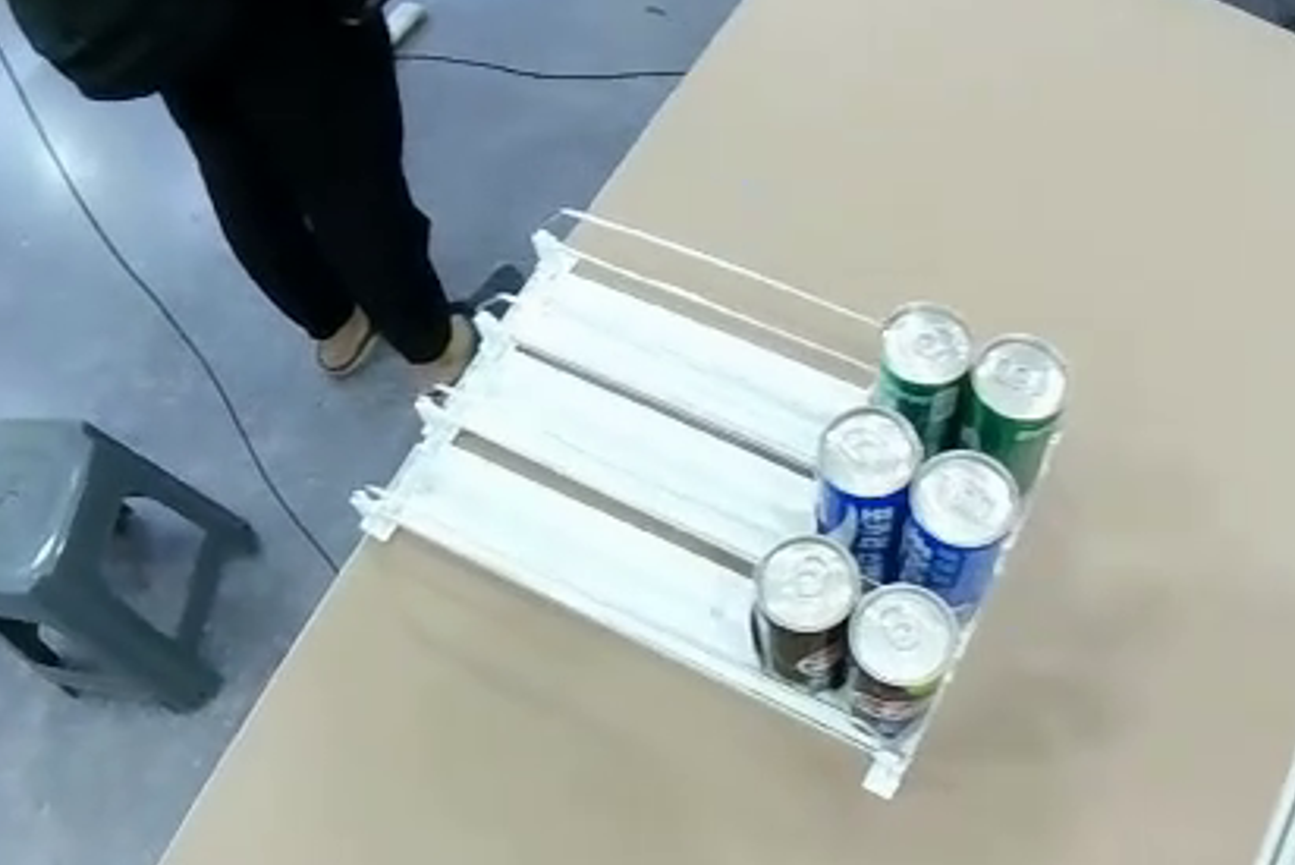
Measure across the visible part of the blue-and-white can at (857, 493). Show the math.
Physical size ≈ 4.6 cm
Edge pixels: (819, 484), (908, 505)
Size in the image = √((908 - 819)² + (505 - 484)²) = 91 px
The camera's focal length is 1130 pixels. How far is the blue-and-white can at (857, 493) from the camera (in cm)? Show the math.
Distance from the camera = focal length × physical size / size in the image = 1130 × 4.6 / 91 = 57.1 cm
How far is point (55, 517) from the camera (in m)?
1.379
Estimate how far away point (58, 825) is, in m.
1.673
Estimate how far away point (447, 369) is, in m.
1.861
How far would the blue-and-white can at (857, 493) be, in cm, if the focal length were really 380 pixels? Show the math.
Distance from the camera = focal length × physical size / size in the image = 380 × 4.6 / 91 = 19.2 cm
